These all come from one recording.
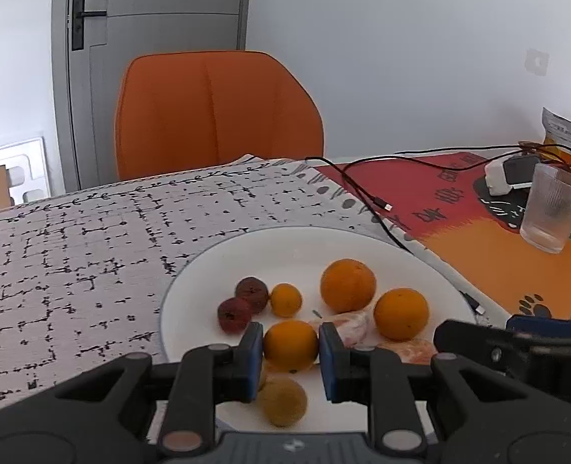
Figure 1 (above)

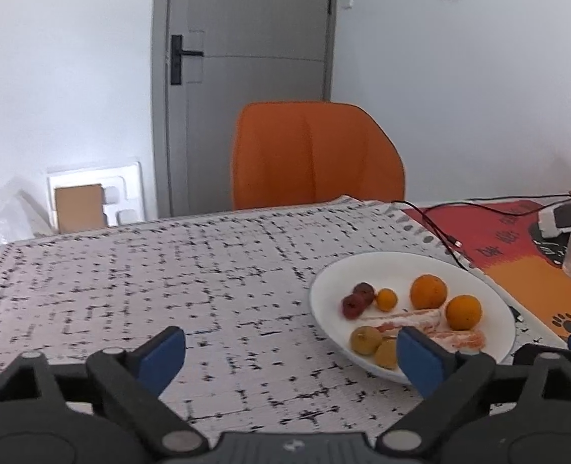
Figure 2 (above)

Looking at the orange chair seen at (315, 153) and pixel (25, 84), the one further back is pixel (25, 84).
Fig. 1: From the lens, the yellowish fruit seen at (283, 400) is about 184 millimeters away.
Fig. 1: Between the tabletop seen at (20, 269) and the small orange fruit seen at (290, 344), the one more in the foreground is the small orange fruit.
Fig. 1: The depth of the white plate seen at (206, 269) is 261 millimeters.
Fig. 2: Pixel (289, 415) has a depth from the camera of 257 millimeters.
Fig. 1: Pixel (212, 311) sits 246 millimeters from the camera.
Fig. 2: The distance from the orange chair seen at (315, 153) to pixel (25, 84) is 1374 millimeters.
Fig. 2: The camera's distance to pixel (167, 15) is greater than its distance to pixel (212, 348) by 1074 millimeters.
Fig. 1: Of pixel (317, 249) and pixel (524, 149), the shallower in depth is pixel (317, 249).
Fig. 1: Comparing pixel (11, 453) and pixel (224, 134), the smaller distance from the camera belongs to pixel (11, 453).
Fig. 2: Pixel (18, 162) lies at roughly 1404 millimeters from the camera.
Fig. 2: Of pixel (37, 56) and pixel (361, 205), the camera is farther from pixel (37, 56).
